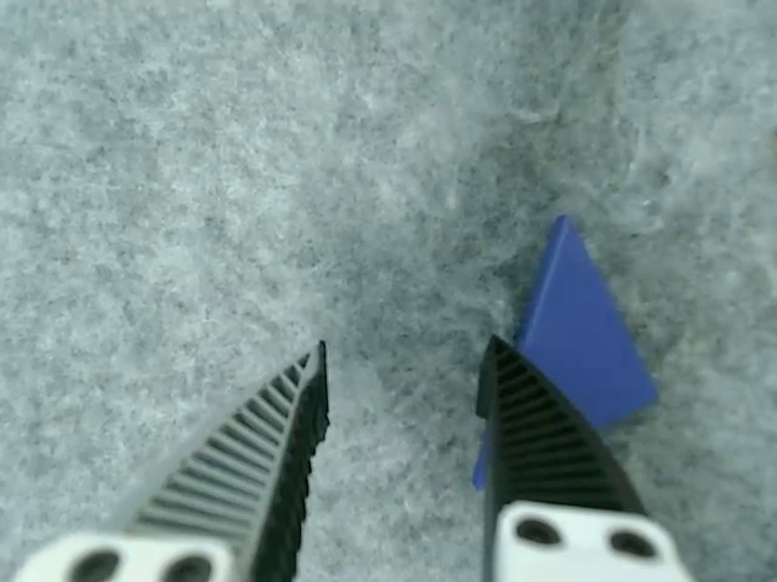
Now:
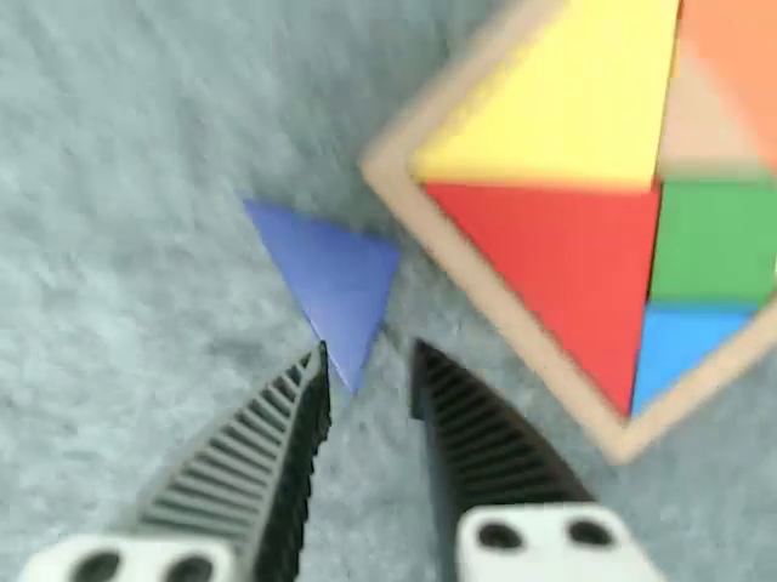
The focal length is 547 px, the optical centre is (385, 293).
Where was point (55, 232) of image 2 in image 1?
[392, 56]
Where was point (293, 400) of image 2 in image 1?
on the gripper
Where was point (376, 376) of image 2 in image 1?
[679, 384]
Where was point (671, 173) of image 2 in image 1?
out of view
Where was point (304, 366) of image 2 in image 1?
on the gripper
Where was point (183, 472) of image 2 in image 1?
on the gripper
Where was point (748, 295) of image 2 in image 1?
out of view
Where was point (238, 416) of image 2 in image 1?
on the gripper
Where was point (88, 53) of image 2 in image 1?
out of view
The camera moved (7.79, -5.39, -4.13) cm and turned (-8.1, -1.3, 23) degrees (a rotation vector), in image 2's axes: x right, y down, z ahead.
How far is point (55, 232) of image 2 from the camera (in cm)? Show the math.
In image 1: (392, 56)
Lens distortion: small
Without the rotation = (392, 56) rotated by (8.1, 1.3, -23) degrees = (289, -25)
Shift in y = -25 - 232 = -257 px
Pixels from centre = -25 - 293 = -318 px
Depth = (focal length × move down - pixels from centre × move ahead) / shift = (547 × (-5.39) - (-318) × (-4.13)) / (-257) = (-2948.33 - 1313.34) / (-257) = -4261.67 / (-257) = 16.6 cm
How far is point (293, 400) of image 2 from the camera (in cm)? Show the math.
In image 1: it moves with the camera, so can't triangulate
Depth ≈ 10.6 cm
